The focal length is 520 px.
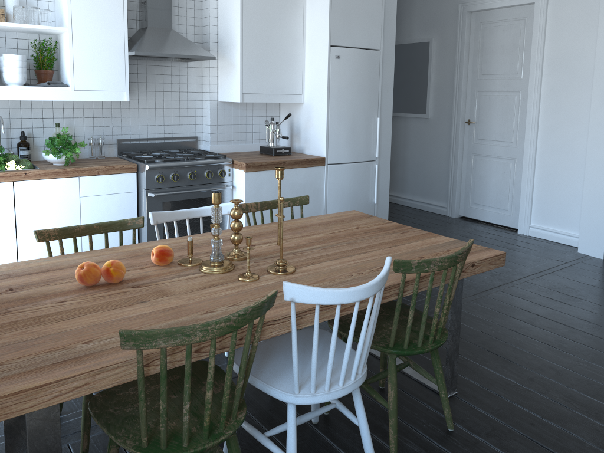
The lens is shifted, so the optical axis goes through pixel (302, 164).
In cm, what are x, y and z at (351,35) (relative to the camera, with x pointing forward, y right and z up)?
(442, 42, 110)

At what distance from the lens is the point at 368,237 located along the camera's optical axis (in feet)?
8.37

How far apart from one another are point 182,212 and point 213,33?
7.44 feet

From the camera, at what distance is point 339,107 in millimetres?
4415

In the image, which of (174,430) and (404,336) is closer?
(174,430)

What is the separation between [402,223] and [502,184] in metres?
1.16

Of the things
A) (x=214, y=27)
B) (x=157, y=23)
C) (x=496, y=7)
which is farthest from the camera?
(x=496, y=7)

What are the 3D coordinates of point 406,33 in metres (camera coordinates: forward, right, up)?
(6.54, 1.32, 1.65)

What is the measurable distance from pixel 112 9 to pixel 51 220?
1529 millimetres

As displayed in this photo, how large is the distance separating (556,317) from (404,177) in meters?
3.47

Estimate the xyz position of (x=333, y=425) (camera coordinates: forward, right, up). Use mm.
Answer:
(2220, 135, -1115)

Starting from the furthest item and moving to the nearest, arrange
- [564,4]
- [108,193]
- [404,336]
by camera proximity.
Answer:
[564,4] → [108,193] → [404,336]

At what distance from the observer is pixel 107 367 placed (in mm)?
1301

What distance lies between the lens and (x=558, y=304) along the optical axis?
3586 mm

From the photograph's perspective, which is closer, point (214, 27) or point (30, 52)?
point (30, 52)

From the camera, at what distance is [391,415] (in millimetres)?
1998

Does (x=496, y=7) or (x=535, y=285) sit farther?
(x=496, y=7)

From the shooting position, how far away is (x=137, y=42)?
386 centimetres

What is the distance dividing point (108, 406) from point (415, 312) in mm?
1323

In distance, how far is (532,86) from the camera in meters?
5.22

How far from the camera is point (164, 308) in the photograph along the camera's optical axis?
166 centimetres

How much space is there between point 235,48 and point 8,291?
2842 mm

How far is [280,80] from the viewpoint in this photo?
4427mm
